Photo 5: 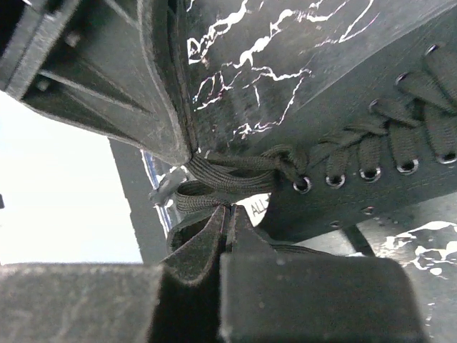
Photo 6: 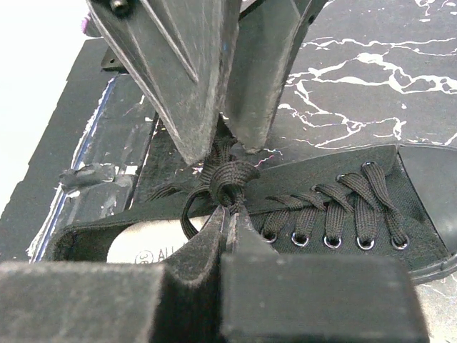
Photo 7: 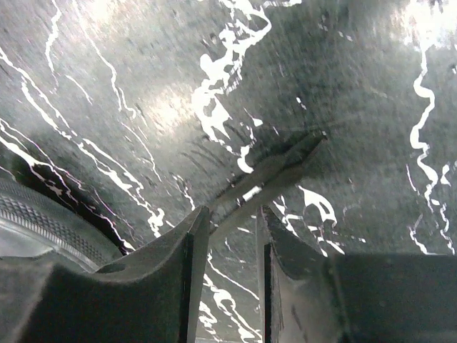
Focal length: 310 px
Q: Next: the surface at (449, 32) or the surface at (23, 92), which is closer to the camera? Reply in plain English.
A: The surface at (449, 32) is closest.
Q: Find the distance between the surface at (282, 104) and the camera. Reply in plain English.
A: Somewhere near 13.2 centimeters.
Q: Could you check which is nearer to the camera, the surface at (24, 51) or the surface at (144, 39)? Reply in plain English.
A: Going with the surface at (144, 39).
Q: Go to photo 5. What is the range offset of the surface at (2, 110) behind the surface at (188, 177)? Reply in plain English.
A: Estimated 27.8 centimeters.
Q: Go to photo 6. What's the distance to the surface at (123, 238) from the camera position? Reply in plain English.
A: The depth is 17.9 centimeters.
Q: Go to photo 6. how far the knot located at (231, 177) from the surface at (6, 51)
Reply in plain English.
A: Estimated: 42.3 centimeters.
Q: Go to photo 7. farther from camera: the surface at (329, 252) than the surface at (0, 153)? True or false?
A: false
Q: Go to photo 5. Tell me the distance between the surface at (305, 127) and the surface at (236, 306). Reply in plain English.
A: Estimated: 15.5 centimeters.
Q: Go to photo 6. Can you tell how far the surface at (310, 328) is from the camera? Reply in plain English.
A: Around 2.9 centimeters.
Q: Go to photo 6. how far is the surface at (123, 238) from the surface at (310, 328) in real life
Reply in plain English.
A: Straight line: 16.7 centimeters.
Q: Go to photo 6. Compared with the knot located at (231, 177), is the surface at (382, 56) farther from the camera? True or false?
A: true
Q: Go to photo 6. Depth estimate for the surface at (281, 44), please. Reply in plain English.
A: The surface at (281, 44) sits about 16.4 centimeters away.
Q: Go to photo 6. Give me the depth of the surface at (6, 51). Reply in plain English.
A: Approximately 42.0 centimeters.
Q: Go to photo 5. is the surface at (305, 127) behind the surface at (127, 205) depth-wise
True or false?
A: false
